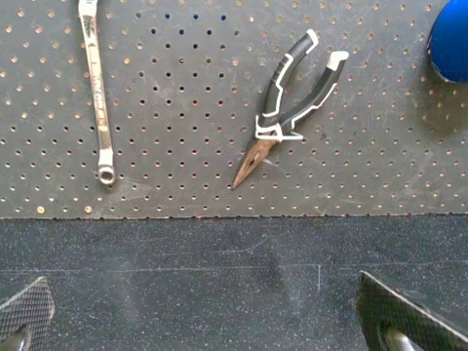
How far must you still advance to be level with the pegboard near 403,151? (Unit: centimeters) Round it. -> 26 centimeters
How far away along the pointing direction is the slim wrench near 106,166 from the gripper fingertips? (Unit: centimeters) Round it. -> 22 centimeters
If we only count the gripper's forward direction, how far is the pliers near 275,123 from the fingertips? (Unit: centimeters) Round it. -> 24 centimeters
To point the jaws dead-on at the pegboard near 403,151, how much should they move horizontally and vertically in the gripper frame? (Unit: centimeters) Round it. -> 21 centimeters to the right / 6 centimeters down
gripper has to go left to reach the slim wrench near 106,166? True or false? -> true
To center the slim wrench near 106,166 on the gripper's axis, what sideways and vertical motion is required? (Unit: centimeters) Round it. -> 11 centimeters to the left / 6 centimeters down
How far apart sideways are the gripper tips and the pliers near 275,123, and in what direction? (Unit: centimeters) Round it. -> 6 centimeters to the right
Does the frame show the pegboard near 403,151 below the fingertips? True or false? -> false
